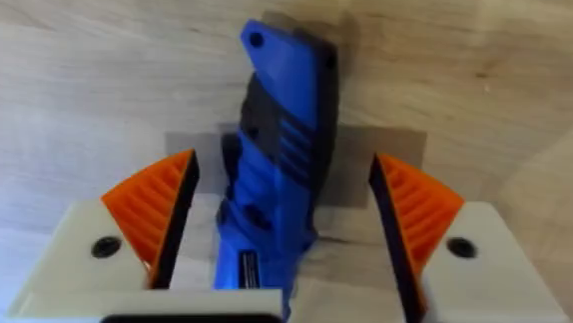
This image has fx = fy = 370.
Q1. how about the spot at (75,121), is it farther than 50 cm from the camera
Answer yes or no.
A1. No

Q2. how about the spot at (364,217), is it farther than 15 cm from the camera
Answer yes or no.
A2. Yes

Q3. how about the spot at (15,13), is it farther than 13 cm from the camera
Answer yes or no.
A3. Yes

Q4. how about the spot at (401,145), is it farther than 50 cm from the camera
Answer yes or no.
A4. No

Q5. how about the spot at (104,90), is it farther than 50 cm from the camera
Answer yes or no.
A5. No

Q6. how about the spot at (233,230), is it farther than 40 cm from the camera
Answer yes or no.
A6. No

